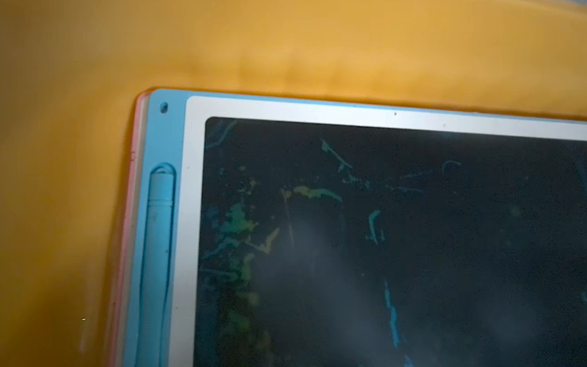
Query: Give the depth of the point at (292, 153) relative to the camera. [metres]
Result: 0.123
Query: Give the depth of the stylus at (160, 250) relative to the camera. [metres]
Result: 0.102
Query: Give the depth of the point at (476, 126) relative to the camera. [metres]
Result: 0.148
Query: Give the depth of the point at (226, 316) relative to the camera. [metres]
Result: 0.102
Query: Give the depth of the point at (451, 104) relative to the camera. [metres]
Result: 0.151
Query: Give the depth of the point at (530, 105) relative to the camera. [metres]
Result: 0.160
